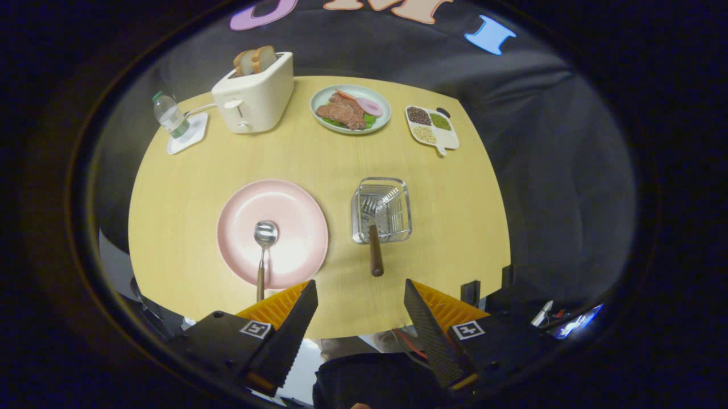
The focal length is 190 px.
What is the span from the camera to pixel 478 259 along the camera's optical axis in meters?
0.41

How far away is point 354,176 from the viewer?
376mm

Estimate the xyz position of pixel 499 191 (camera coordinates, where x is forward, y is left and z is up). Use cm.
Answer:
(49.2, -42.6, 7.9)

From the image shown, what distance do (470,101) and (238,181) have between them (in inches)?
36.43

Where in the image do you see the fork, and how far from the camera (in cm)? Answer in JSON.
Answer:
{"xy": [373, 238], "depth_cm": 23.5}

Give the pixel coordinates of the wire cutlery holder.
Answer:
(382, 210)

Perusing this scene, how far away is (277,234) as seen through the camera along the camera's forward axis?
0.980ft

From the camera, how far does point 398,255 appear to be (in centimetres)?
36.0

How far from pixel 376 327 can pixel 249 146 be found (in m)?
0.52

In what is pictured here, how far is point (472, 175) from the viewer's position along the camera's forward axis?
471 mm

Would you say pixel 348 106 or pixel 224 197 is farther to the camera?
pixel 348 106

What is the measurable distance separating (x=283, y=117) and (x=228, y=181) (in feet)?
0.71

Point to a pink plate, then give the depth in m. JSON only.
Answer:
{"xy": [296, 221], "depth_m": 0.316}

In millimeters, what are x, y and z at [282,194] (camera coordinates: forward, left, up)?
(315, 156, 37)

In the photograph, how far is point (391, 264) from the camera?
35.2 cm

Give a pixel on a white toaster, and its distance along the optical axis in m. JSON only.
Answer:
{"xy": [253, 96], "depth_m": 0.214}

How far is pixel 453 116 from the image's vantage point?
1.736 ft

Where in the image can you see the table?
(187, 193)

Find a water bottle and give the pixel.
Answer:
(170, 116)

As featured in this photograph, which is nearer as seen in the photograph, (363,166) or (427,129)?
(363,166)

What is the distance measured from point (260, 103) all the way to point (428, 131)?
0.42m

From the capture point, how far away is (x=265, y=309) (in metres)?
0.09

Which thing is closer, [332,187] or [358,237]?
[358,237]
